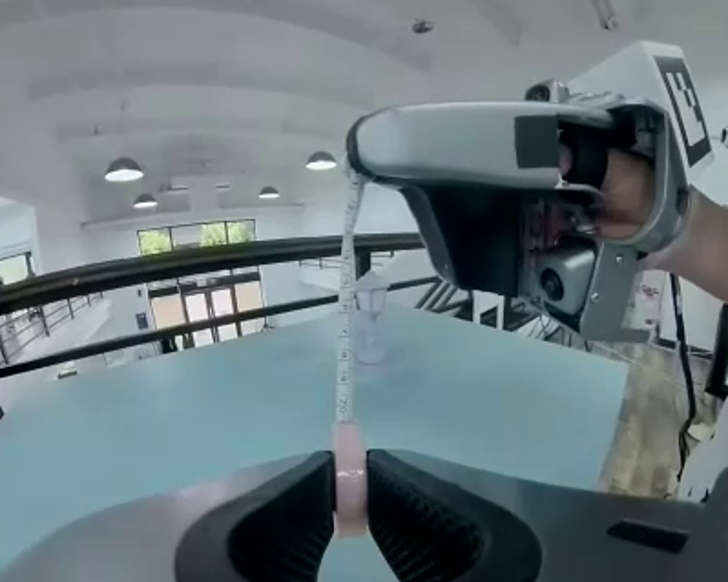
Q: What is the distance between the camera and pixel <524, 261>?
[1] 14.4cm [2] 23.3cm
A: 1
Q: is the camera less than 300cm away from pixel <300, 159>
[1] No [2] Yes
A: 1
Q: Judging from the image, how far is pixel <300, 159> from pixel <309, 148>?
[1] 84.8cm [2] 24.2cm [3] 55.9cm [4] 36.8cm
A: 4
